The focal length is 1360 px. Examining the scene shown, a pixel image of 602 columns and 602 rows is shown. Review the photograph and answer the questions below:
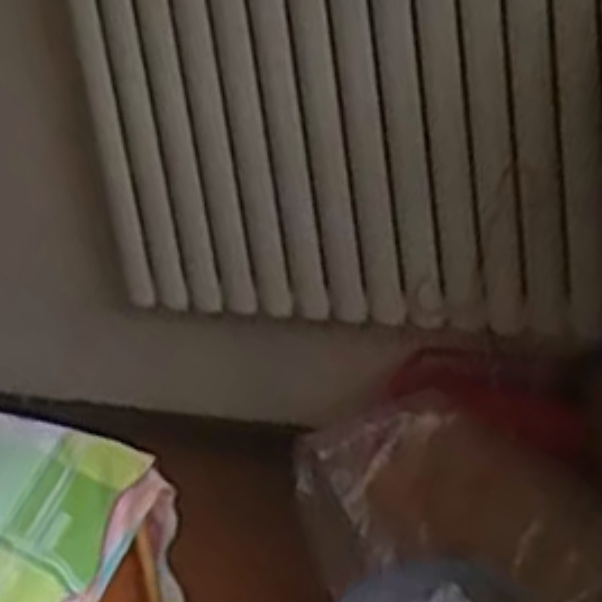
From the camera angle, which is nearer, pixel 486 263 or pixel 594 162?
pixel 594 162

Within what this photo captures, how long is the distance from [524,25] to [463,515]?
2.378 feet

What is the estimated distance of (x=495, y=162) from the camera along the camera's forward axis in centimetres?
193.4

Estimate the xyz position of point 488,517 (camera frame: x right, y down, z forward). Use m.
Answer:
(0.276, 0.319, 1.981)

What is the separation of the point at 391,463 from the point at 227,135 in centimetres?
55.9

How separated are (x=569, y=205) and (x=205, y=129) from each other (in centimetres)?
57.5

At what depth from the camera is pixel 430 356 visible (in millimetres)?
2161

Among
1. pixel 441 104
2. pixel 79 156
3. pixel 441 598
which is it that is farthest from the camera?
pixel 79 156

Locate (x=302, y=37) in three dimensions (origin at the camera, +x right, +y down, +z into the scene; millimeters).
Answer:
(2, -375, 1930)

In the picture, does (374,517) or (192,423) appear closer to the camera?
(374,517)

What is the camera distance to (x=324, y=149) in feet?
6.707

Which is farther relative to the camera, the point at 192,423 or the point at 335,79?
the point at 192,423

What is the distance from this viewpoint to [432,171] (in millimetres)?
1977

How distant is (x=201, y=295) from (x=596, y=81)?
2.674 feet

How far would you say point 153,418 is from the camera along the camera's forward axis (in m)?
2.287

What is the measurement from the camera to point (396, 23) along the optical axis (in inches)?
73.85

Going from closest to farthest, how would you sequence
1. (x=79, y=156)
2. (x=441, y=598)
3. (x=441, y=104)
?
(x=441, y=598), (x=441, y=104), (x=79, y=156)

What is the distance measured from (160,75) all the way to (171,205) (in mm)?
217

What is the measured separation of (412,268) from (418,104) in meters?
0.261

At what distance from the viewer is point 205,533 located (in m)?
1.941

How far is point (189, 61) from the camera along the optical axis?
205.9 cm

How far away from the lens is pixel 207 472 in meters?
2.030

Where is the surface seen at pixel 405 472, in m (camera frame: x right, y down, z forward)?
(0.159, 0.261, 2.053)
